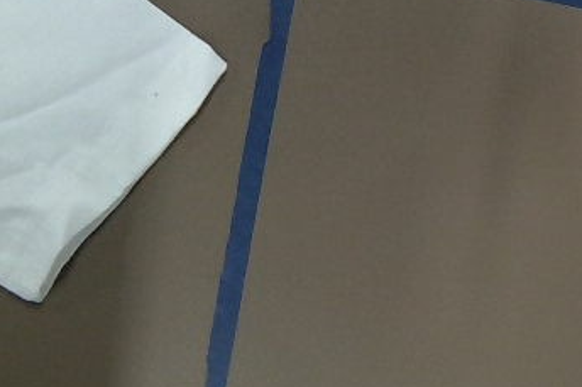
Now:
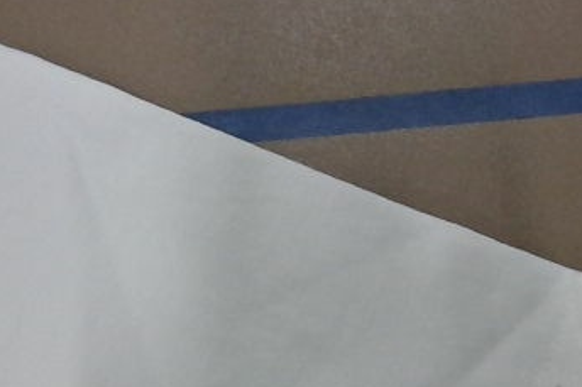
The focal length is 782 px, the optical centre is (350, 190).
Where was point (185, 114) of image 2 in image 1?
out of view
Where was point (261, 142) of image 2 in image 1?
out of view
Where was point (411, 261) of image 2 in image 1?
out of view
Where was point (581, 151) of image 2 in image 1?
out of view
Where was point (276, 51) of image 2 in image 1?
out of view
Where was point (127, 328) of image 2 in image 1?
out of view
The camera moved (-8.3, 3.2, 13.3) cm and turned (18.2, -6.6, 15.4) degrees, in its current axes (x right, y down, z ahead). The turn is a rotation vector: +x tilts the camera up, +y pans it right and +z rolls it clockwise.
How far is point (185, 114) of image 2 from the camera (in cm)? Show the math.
In image 1: out of view, so can't triangulate
Depth by eye: about 20.9 cm
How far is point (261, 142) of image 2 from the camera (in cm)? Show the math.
In image 1: out of view, so can't triangulate
Depth by eye: about 20.6 cm
